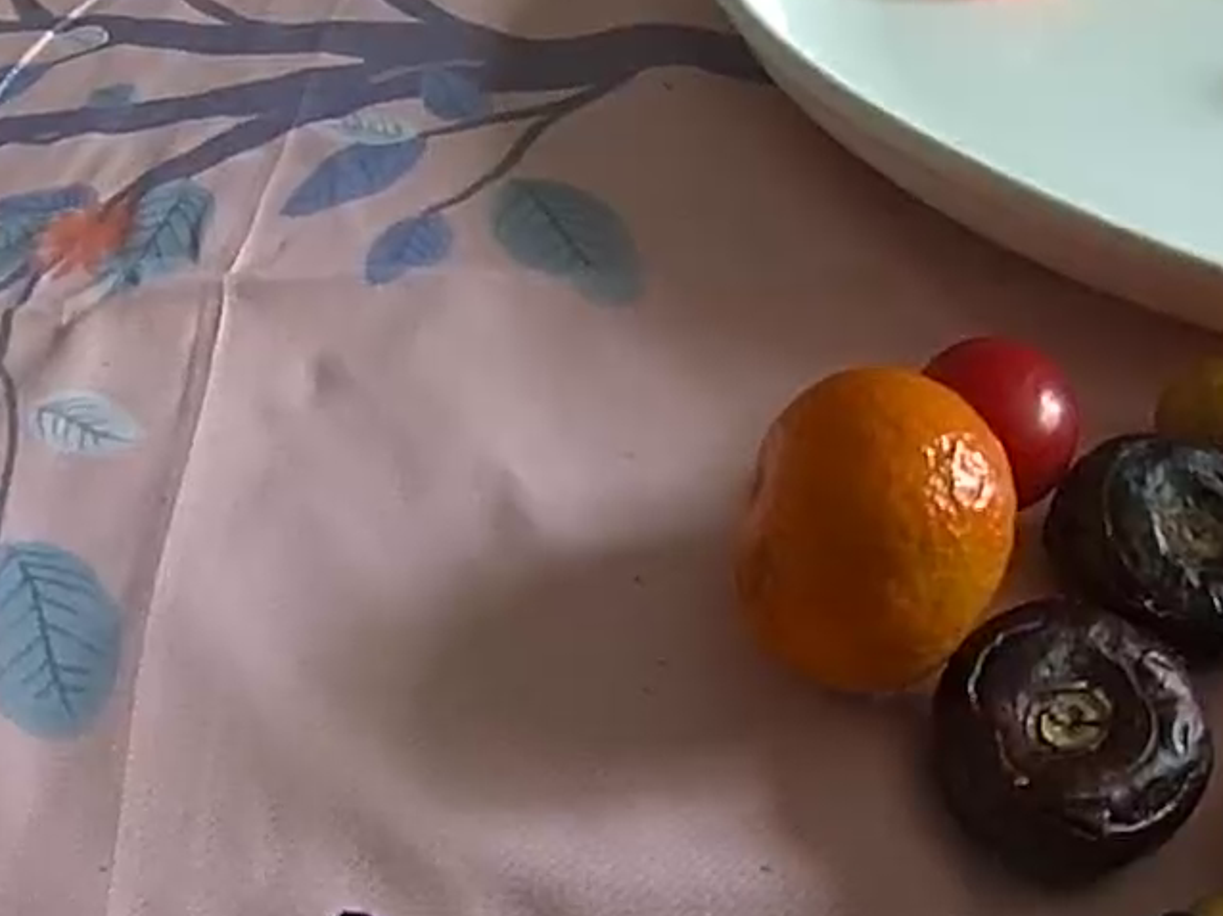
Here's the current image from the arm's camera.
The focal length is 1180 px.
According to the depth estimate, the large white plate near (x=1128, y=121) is 26.8 centimetres from the camera.
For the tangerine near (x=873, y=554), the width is 3.6 centimetres.
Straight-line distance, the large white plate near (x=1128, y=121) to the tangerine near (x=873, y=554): 18.2 centimetres.
